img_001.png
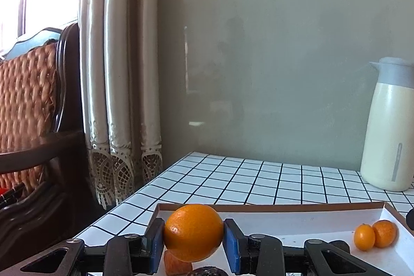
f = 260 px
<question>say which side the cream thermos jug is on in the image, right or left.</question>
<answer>right</answer>
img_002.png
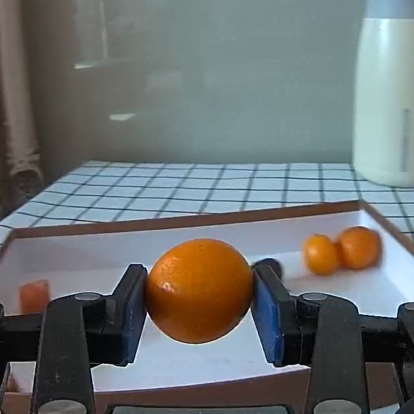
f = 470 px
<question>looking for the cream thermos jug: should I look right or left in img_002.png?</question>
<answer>right</answer>
